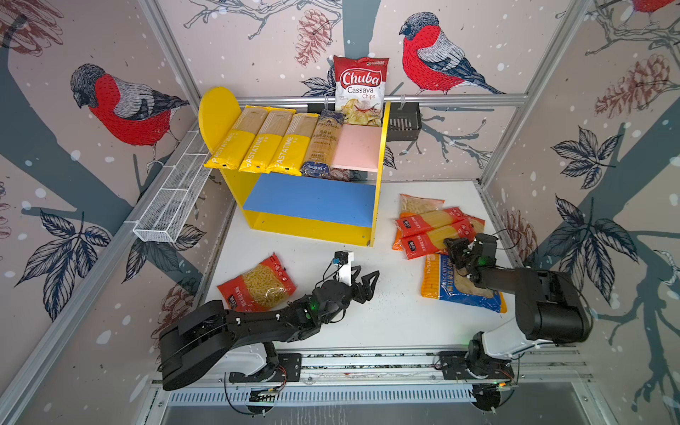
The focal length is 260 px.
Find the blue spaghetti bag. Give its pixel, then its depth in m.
(326, 140), 0.750 m
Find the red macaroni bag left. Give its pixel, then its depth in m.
(261, 288), 0.863 m
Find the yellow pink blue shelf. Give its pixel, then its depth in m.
(341, 205), 0.961 m
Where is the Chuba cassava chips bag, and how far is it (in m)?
(360, 81), 0.858 m
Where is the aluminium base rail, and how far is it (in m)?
(384, 378), 0.734 m
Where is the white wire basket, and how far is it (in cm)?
(162, 221), 70.7 cm
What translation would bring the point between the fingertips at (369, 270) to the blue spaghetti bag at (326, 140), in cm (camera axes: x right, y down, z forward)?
-12.8, -38.8, -3.2
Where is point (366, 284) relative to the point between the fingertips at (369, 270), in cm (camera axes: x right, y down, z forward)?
-1.5, 1.5, -9.2
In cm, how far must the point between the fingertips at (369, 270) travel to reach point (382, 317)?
18.8
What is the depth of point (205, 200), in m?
1.020
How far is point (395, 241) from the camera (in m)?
1.002
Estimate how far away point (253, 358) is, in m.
0.588
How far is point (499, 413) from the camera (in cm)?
68.2
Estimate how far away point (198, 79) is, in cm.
90.3
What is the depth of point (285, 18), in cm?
78.3
